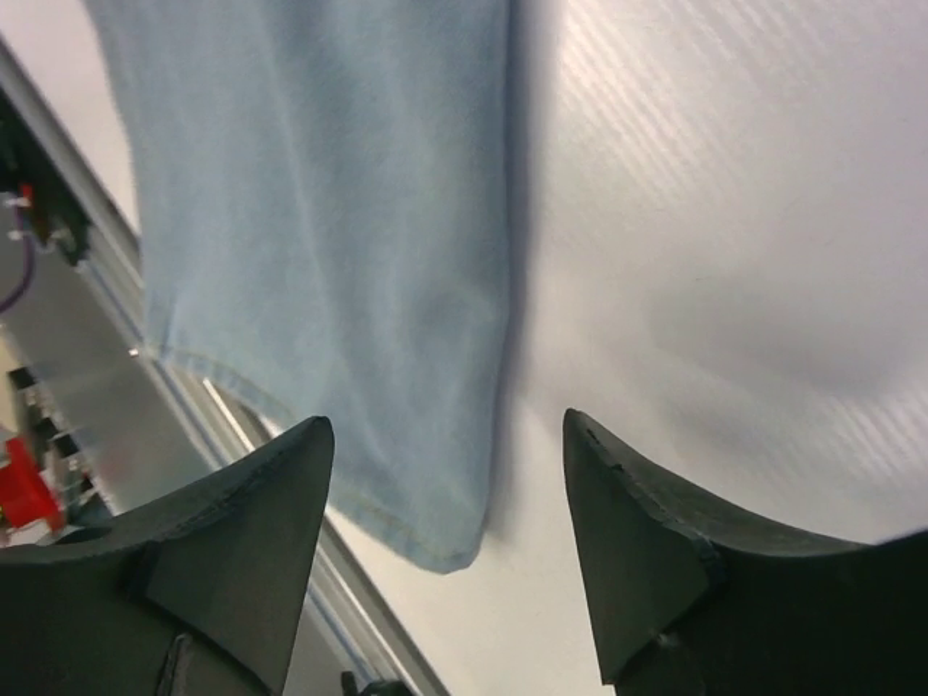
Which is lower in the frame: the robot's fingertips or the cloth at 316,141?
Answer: The robot's fingertips
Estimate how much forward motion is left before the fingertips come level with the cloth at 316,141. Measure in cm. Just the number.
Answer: 10.8
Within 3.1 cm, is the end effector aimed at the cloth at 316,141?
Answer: No
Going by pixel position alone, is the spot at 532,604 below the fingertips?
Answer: Yes
